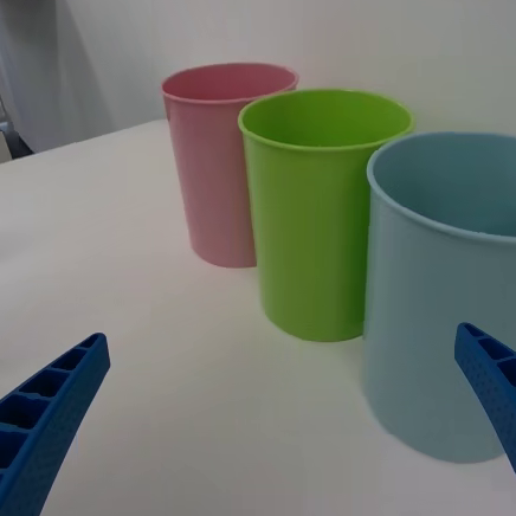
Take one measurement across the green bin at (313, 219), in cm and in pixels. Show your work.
Physical size ≈ 26.6 cm
Edges: (325, 90), (325, 341)
Size in pixels = 341 − 90 = 251 px
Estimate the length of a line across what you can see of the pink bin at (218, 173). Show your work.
Physical size ≈ 24.9 cm
Edges: (191, 247), (234, 63)
Size in pixels = √((234 − 191)² + (247 − 63)²) = 189 px
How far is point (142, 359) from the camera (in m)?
0.472
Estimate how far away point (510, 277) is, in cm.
26.5
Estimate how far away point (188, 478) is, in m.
0.365
